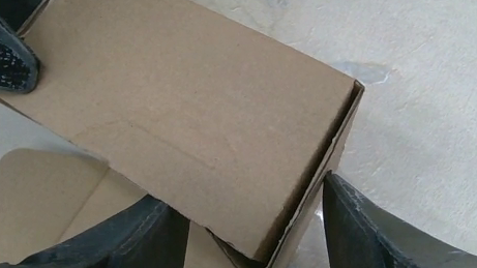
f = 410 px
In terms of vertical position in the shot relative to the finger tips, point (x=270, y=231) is further down.
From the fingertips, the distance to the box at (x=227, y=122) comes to 4.1cm.
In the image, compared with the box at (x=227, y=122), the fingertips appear lower.
